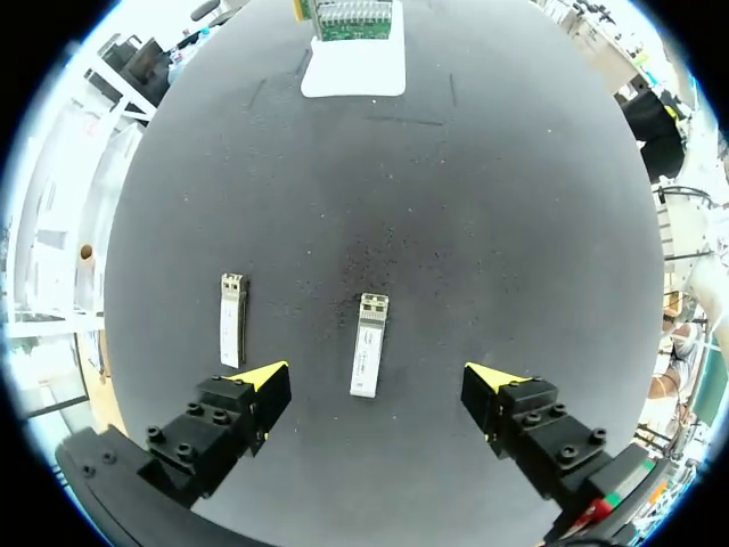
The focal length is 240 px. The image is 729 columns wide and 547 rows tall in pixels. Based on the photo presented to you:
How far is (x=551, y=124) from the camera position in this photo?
14.0cm

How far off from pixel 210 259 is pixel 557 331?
0.24 meters

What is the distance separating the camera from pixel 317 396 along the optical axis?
127 millimetres

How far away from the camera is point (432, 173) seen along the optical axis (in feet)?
0.45

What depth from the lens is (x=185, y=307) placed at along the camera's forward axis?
0.13 meters

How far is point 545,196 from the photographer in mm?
135

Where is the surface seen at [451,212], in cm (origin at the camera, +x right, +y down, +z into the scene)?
(4.5, -3.9, 13.4)

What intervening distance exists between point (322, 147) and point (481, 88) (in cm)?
14.7

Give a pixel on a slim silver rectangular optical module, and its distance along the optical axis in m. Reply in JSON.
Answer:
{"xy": [368, 344], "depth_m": 0.123}

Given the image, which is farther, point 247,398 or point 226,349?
point 226,349

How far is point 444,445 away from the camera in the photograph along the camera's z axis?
12.4 cm

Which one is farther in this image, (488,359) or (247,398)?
(488,359)

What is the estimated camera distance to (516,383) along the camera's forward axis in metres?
0.07

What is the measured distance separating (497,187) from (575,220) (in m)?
0.08

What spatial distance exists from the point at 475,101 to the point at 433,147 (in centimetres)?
6.9

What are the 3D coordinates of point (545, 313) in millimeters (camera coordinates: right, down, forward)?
(113, 24, 130)

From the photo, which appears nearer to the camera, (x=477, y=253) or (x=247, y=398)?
(x=247, y=398)

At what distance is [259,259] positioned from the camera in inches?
5.23
